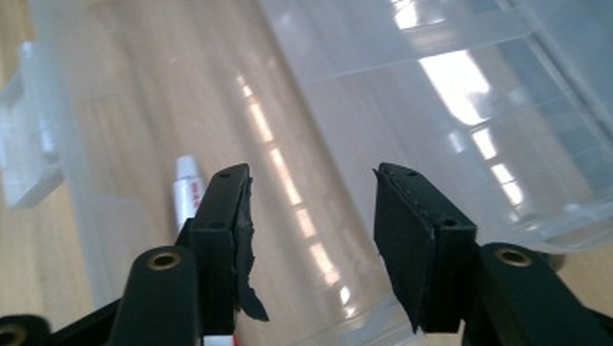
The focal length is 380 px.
> Tell me the distance between the camera and the single white tube at (x=190, y=187). Use inches. A rough figure will do. Don't use digits.
ten inches
> i need the depth for the point at (x=280, y=278)
Use inches. A rough figure will do. Don't use digits.
ten inches
> The point at (x=116, y=120) is how far from the camera? Use inches. A rough figure will do. Don't use digits.
eleven inches
